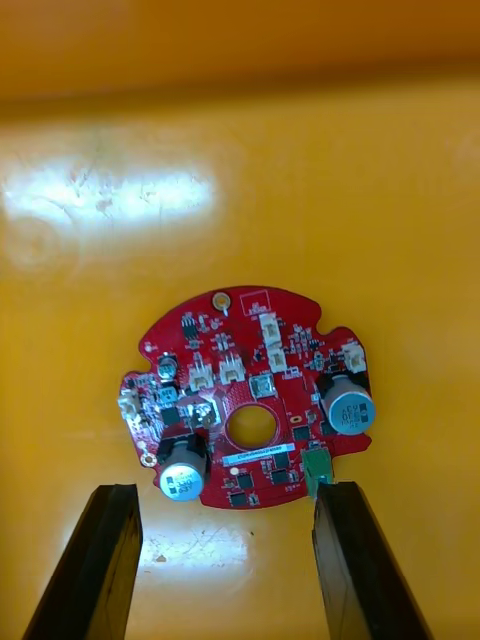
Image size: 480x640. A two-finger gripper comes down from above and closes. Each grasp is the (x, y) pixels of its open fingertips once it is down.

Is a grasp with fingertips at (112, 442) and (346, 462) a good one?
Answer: Yes

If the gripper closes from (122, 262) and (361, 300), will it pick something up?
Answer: No

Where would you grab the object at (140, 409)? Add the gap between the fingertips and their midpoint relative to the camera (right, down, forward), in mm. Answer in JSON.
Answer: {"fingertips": [[202, 264], [208, 496]], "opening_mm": 89, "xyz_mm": [-9, 28, 148]}

